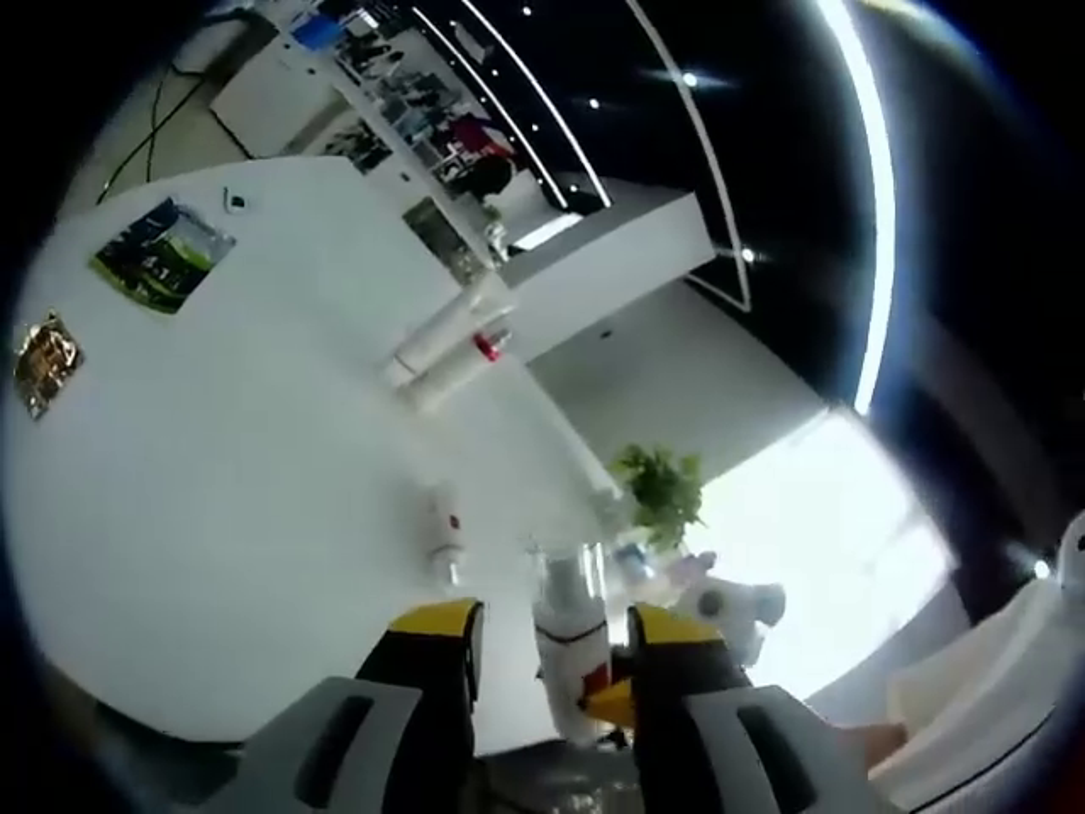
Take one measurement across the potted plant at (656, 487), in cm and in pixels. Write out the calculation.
Physical size ≈ 35.0 cm
Edge pixels: (656, 446), (656, 550)
Apparent size = 550 - 446 = 104 px
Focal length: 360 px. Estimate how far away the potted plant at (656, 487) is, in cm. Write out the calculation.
Distance = focal length * physical size / apparent size = 360 * 35.0 / 104 = 121.2 cm
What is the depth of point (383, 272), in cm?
55.6
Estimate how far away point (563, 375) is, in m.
3.552
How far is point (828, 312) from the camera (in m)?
2.124
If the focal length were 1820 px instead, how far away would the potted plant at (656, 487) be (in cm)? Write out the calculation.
Distance = focal length * physical size / apparent size = 1820 * 35.0 / 104 = 612.5 cm
